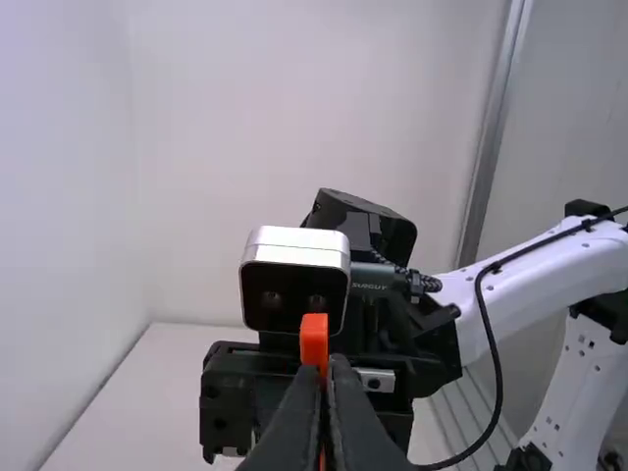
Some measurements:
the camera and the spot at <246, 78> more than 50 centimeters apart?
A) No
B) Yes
B

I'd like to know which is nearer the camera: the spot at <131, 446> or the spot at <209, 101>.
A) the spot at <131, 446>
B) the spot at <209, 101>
A

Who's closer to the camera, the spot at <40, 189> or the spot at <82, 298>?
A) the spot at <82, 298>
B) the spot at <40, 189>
B

